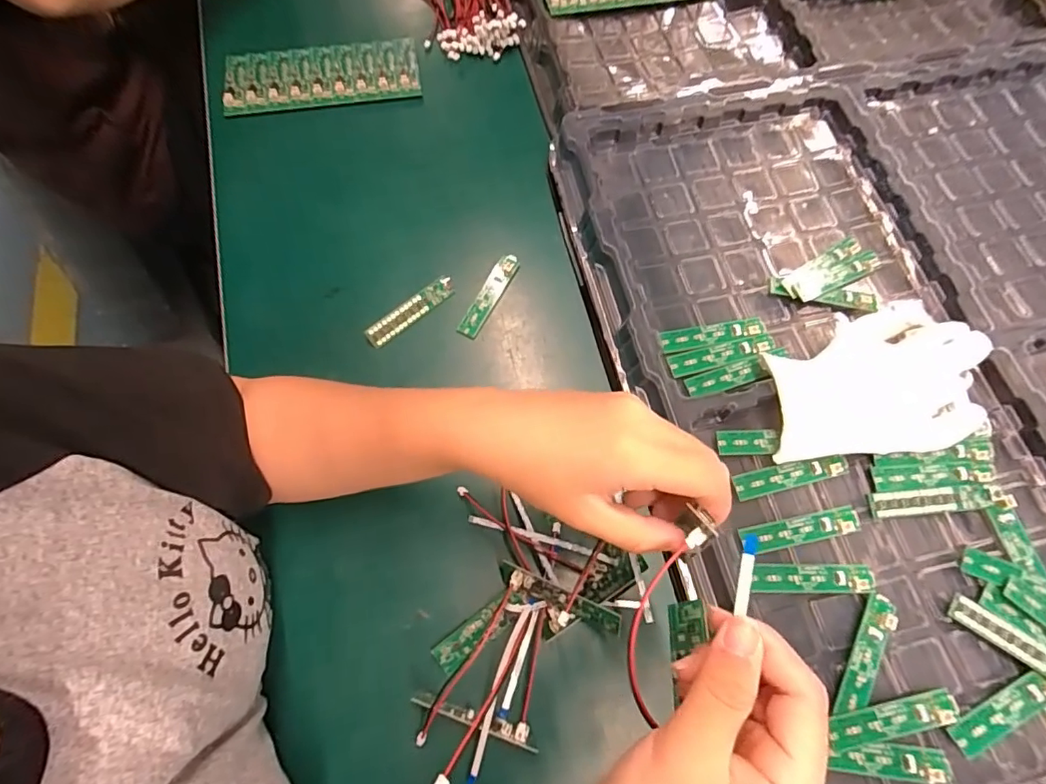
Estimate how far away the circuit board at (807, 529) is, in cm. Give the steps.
Edges: (740, 541), (858, 516)
Actual span ≈ 8.2 cm
Apparent span = √((858 - 740)² + (541 - 516)²) = 121 px
Focal length ≈ 510 px
Depth = focal length · actual span / apparent span = 510 · 8.2 / 121 = 34.6 cm
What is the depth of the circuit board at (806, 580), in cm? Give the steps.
Edges: (753, 578), (874, 580)
Actual span ≈ 7.9 cm
Apparent span = √((874 - 753)² + (580 - 578)²) = 121 px
Depth = focal length · actual span / apparent span = 510 · 7.9 / 121 = 33.3 cm
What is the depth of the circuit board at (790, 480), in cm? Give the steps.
Edges: (734, 489), (846, 460)
Actual span ≈ 8.1 cm
Apparent span = √((846 - 734)² + (489 - 460)²) = 116 px
Depth = focal length · actual span / apparent span = 510 · 8.1 / 116 = 35.6 cm
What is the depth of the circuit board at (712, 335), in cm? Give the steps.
Edges: (659, 344), (762, 323)
Actual span ≈ 8.1 cm
Apparent span = √((762 - 659)² + (344 - 323)²) = 105 px
Depth = focal length · actual span / apparent span = 510 · 8.1 / 105 = 39.3 cm
